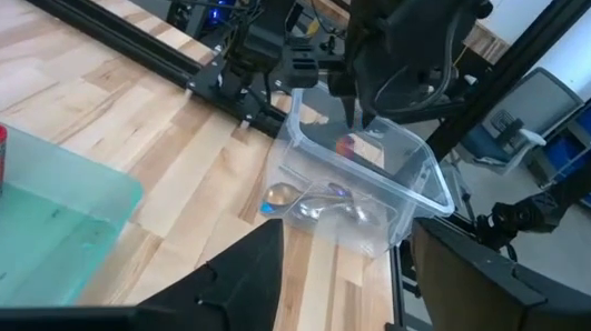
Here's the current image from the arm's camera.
**Please tell me the depth of the surface at (x=579, y=260) as seen from the camera. (in centimeters) Round it.**
about 329 cm

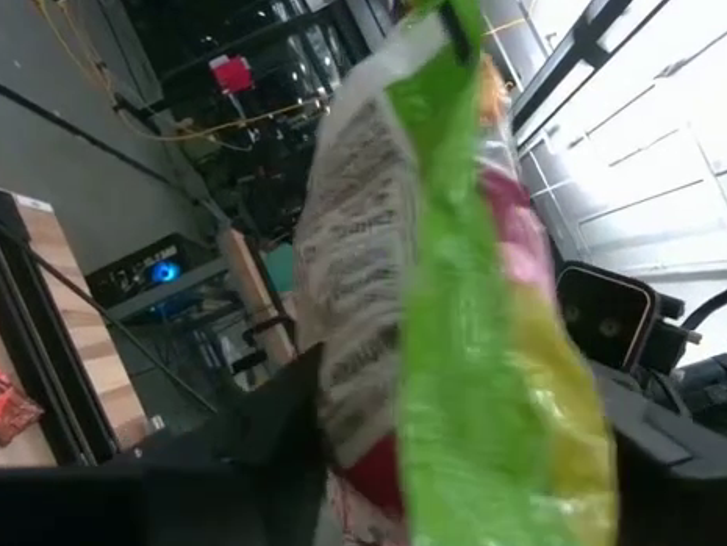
**Please tell me the depth of the surface at (x=524, y=16) as seen from the camera. (in centimeters) Round it.**
about 375 cm

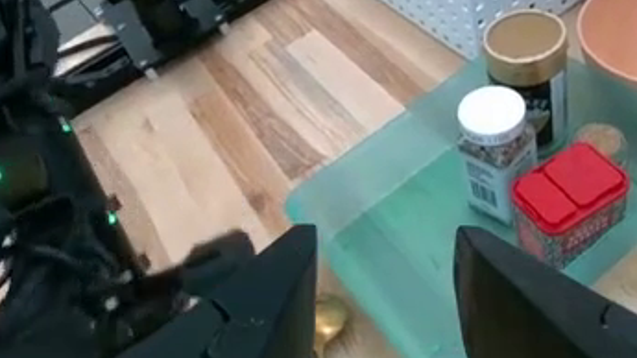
**Please tell me the depth of the surface at (x=432, y=259) as seen from the camera. (in centimeters) Round it.**
about 47 cm

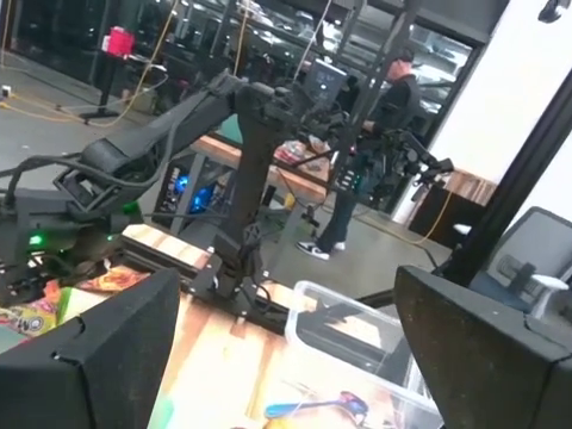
**Please tell me the depth of the surface at (x=143, y=314) as seen from the camera. (in centimeters) Round it.**
about 8 cm

